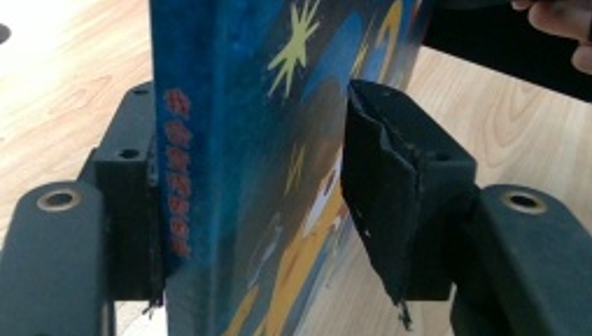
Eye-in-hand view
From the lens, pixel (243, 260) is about 8.9 centimetres away.
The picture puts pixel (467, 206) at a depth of 8.3 centimetres.
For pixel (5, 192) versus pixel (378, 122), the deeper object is pixel (5, 192).
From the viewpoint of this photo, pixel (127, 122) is 8.7 centimetres away.
